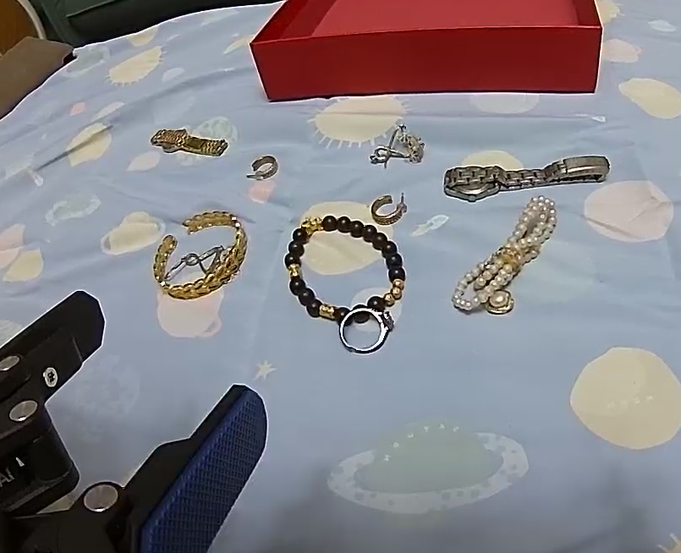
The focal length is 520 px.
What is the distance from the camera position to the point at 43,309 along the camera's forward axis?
0.291 metres

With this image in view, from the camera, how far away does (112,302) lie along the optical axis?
0.933 ft

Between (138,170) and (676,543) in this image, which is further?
(138,170)

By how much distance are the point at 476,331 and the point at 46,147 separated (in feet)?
1.397

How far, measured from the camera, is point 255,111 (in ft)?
1.199

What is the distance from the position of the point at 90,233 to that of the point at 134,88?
202 millimetres

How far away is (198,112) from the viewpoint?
0.391 metres

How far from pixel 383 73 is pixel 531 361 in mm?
219

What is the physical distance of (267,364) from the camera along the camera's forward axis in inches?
9.23

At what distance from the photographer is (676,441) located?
16.0 centimetres

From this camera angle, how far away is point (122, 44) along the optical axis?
0.543m

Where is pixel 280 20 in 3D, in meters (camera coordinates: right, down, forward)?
(-0.055, -0.194, 0.370)

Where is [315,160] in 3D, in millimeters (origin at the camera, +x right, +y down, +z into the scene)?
(-16, -69, 311)

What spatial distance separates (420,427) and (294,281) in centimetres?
9.5

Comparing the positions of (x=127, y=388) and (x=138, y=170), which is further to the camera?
(x=138, y=170)

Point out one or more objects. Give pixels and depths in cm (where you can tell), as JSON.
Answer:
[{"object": "silver watch", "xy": [523, 176], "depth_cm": 26.2}, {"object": "silver charm", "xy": [399, 149], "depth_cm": 30.0}, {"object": "red box", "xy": [431, 55], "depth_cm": 30.7}, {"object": "pearl strand", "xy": [502, 259]}, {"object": "gold watch", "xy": [189, 142], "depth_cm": 36.6}, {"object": "ring", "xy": [365, 330]}]

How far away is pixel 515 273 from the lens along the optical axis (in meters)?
0.226

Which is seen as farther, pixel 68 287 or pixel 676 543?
pixel 68 287
